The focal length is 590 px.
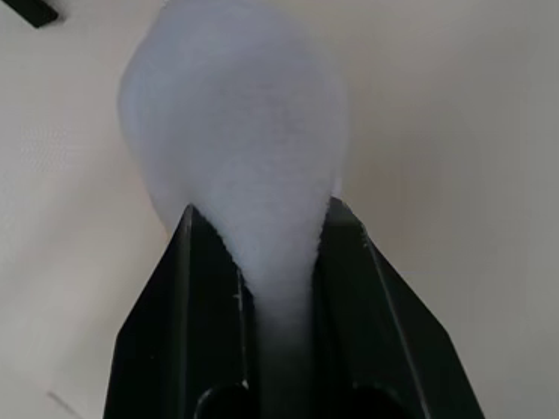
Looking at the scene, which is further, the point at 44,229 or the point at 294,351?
the point at 44,229

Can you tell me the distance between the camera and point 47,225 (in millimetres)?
152

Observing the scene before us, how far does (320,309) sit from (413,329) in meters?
0.010

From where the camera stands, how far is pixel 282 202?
72 millimetres

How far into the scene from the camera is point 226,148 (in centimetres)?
7.5

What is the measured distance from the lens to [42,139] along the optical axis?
151mm

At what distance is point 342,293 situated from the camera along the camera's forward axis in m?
0.067

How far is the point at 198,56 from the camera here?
8.6cm

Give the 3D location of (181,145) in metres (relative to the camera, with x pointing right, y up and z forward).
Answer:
(-0.014, 0.009, 0.082)

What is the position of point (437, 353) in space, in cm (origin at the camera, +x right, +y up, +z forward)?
(1.6, -1.5, 6.6)

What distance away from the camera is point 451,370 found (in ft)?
0.213

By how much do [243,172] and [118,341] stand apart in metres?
0.025

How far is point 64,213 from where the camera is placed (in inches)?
5.98

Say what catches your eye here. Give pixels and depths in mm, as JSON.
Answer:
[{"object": "small glossy white oval mouse", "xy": [238, 116], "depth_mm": 76}]

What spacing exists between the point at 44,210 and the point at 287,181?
0.331 feet

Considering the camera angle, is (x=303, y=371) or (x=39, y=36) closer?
(x=303, y=371)

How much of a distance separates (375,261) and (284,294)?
0.037ft
